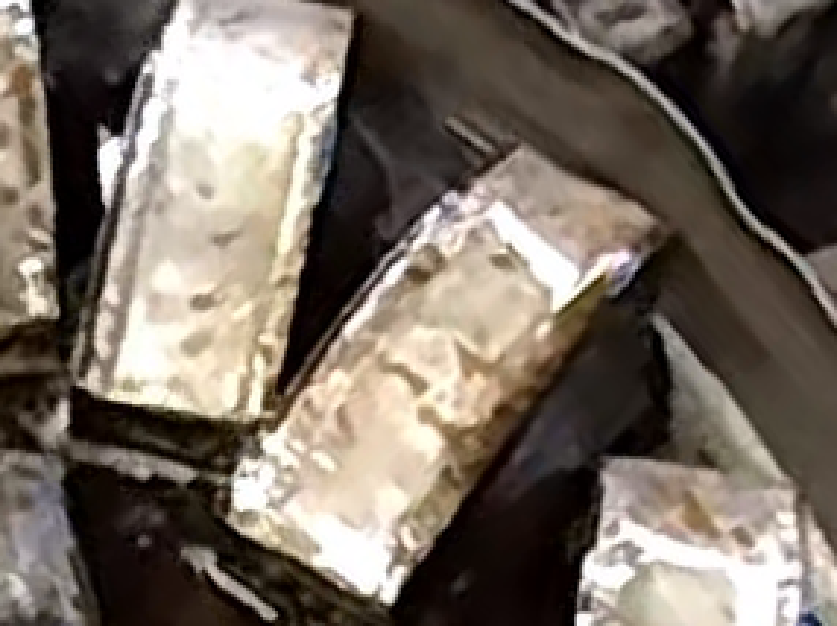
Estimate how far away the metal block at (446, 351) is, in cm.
62.1
